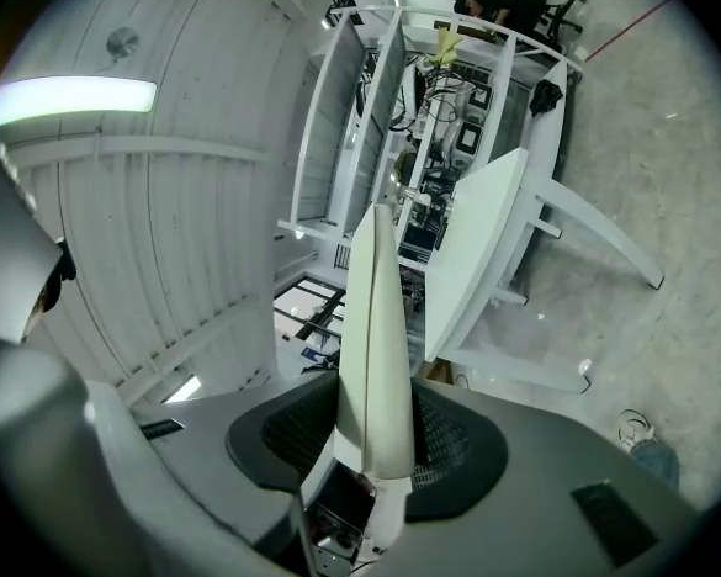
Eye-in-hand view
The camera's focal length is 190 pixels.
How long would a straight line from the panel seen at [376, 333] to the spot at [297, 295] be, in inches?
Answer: Approximately 249.0 inches
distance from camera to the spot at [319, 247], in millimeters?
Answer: Approximately 7080 millimeters
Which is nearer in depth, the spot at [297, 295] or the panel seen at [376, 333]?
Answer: The panel seen at [376, 333]
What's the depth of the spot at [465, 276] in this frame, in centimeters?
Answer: Approximately 42.0 centimeters
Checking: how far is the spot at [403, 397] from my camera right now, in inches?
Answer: Approximately 3.3 inches
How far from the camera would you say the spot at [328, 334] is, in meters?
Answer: Approximately 5.161 meters
